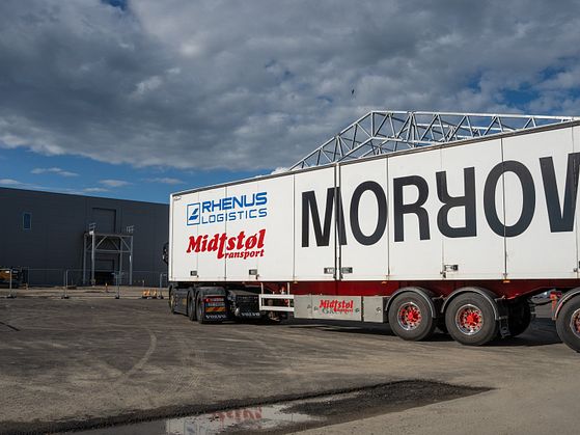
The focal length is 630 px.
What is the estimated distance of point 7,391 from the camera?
8.10 metres

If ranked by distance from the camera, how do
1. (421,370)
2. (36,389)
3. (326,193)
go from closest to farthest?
(36,389) < (421,370) < (326,193)

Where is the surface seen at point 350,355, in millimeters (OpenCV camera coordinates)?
(1155, 2646, 11977)

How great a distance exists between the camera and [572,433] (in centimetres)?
598

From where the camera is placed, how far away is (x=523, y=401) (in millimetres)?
7509

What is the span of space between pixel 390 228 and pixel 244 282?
5.92 metres

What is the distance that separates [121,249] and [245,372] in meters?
55.6

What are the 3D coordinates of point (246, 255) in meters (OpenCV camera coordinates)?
(-1.29, 1.14, 18.60)

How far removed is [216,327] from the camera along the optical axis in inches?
714

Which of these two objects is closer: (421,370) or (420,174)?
(421,370)

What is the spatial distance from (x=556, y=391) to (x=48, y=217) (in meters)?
57.1

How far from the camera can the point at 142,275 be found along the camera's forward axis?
212 feet

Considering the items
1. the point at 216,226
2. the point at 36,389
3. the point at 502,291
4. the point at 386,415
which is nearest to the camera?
the point at 386,415

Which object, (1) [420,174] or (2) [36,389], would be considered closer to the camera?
(2) [36,389]

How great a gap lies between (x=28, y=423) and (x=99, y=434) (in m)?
0.86

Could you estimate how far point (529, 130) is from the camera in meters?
12.9

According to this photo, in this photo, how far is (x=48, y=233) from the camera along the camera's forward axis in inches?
2313

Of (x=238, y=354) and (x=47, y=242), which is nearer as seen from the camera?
(x=238, y=354)

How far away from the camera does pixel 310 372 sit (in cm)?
990

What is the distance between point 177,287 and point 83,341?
8.86 meters

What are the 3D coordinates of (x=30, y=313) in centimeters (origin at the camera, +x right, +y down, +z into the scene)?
(-935, 344, 2279)

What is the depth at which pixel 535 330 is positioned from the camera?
55.6 ft

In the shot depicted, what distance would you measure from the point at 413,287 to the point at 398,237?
122cm
